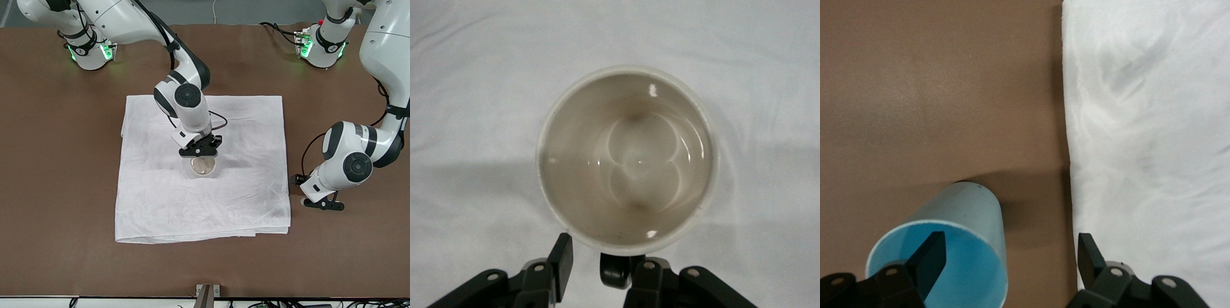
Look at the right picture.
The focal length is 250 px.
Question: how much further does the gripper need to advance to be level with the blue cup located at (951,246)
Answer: Looks like 4.0 cm.

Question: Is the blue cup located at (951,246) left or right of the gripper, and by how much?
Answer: Just about 5.2 cm left.

